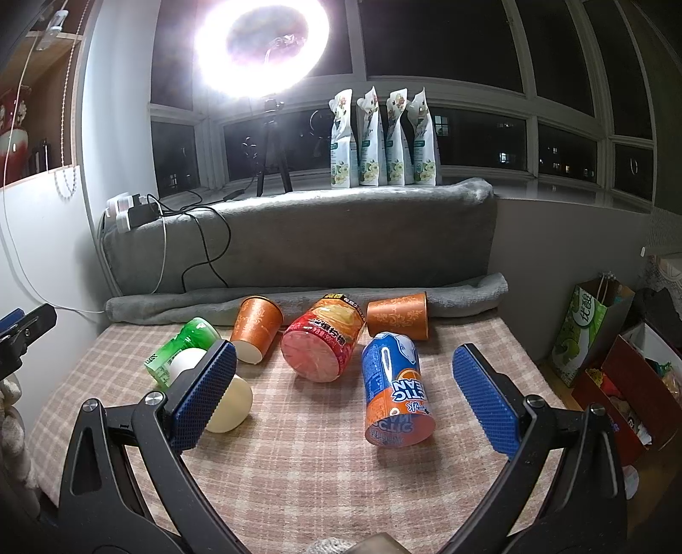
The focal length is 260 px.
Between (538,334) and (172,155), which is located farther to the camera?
(172,155)

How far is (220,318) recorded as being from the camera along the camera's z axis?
42.6 cm

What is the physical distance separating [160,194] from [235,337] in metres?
0.79

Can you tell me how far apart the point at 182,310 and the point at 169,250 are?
120 mm

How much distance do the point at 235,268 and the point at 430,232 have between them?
343 mm

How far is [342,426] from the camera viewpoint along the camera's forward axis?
0.816ft

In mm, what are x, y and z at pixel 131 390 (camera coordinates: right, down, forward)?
(-323, 186, 273)

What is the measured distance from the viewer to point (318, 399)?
0.945 feet

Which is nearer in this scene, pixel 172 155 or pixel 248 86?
pixel 248 86

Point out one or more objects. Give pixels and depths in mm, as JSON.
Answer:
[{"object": "checked table", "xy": [299, 460], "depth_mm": 208}]

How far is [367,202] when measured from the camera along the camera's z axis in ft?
1.31

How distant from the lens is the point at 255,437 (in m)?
0.23

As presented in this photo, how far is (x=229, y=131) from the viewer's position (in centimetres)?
105.2

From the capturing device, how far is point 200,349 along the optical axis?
291mm

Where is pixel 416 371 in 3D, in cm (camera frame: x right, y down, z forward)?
(7.5, 10.4, 24.7)

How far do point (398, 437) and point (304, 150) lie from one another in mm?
1161

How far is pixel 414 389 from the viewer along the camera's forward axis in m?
0.22

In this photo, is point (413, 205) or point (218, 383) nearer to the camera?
point (218, 383)
